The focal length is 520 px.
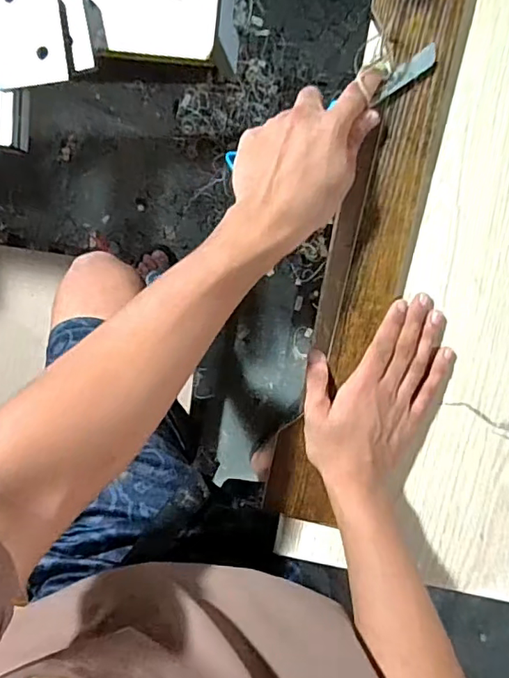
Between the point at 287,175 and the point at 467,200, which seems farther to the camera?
the point at 467,200

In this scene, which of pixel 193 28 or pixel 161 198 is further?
pixel 161 198

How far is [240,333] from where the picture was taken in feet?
4.69

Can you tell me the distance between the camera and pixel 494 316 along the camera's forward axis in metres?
0.50

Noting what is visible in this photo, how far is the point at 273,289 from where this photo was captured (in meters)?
1.40

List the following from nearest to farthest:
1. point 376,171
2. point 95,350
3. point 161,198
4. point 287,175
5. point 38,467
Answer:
point 38,467, point 95,350, point 287,175, point 376,171, point 161,198

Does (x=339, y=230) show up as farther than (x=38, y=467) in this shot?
Yes

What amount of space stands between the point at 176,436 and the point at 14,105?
1.526 ft

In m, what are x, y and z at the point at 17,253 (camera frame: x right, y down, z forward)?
(-0.579, -0.206, 1.315)

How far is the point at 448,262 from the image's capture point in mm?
497

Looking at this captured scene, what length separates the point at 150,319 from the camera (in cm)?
37.9

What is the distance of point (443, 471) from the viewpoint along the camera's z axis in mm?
519

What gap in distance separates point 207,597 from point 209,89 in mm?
1256

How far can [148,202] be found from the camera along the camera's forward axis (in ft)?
4.66

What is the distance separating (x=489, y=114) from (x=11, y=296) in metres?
1.18

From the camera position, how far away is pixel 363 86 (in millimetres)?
453

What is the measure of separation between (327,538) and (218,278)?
0.30 metres

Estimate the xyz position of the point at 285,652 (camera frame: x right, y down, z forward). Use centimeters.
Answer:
(2.4, 23.7, 38.4)

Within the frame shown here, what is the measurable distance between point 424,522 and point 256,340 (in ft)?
3.07

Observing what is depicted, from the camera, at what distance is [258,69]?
1345mm

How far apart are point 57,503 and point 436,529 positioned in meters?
0.38

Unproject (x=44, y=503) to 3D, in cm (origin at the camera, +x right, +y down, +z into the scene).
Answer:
(-13.3, 10.5, 33.2)

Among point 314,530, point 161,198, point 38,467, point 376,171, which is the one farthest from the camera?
point 161,198
